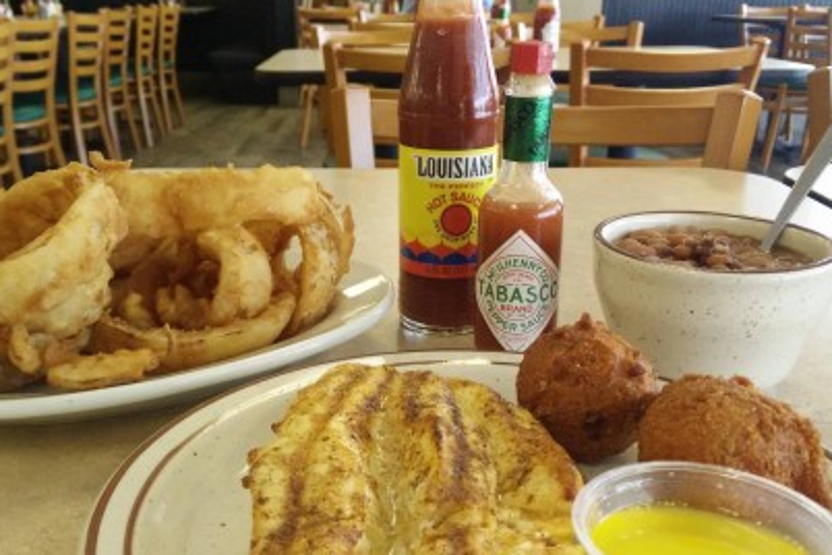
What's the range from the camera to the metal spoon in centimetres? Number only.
58.4
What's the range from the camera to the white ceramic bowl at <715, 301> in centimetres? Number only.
52.9
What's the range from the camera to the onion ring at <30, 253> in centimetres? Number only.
53.1
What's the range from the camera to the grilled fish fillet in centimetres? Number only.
42.6
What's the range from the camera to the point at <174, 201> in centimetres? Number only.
59.3
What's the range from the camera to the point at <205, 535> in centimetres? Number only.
46.0
